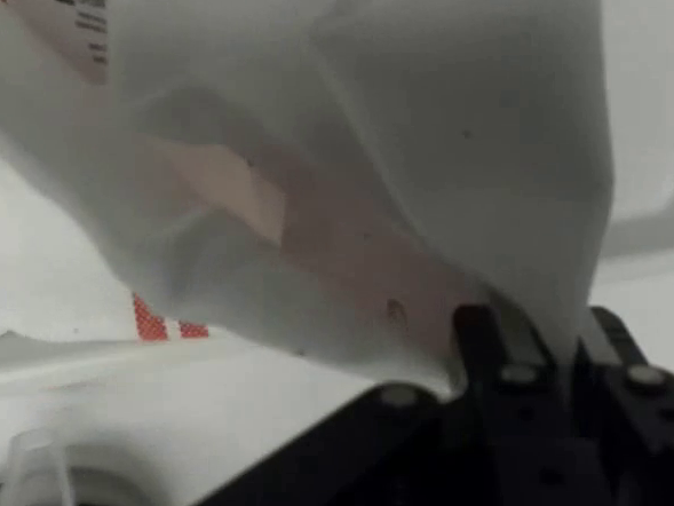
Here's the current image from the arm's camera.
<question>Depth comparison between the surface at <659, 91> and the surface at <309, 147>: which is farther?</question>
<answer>the surface at <659, 91></answer>
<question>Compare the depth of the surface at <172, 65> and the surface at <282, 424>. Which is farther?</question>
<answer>the surface at <282, 424></answer>
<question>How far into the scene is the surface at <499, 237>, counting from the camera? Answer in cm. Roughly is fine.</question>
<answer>around 16 cm</answer>
